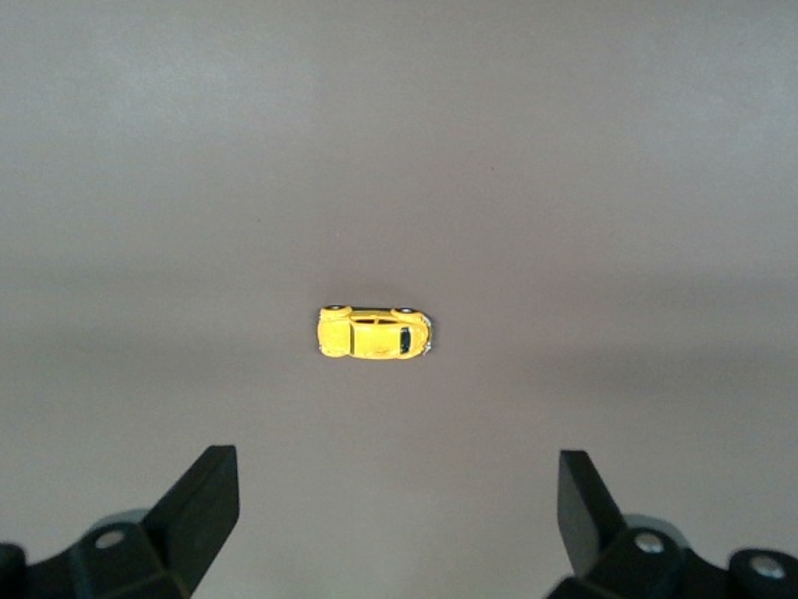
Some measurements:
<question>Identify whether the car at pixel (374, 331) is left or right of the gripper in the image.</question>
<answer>Left</answer>
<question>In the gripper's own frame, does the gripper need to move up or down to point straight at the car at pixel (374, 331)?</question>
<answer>Down</answer>
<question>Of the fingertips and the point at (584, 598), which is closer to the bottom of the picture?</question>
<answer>The point at (584, 598)</answer>
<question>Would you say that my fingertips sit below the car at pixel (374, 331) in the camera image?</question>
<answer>Yes</answer>
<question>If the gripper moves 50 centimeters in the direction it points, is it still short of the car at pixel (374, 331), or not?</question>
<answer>No</answer>
